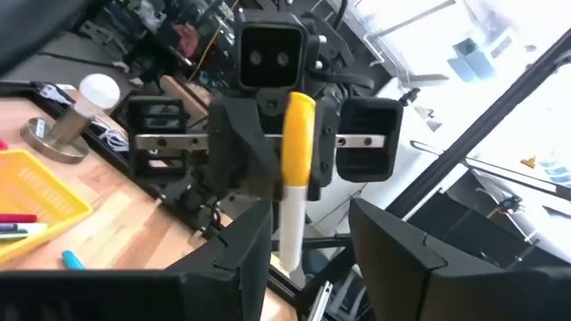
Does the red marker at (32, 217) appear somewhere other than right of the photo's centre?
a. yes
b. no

a.

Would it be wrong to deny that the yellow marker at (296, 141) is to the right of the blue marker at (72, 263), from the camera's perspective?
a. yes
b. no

a.

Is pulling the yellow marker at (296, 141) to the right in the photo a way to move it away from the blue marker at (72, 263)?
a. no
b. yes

b.

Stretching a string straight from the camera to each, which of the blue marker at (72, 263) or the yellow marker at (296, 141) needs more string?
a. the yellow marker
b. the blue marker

b.

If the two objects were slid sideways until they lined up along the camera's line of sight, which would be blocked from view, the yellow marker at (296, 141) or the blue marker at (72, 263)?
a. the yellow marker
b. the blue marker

b.

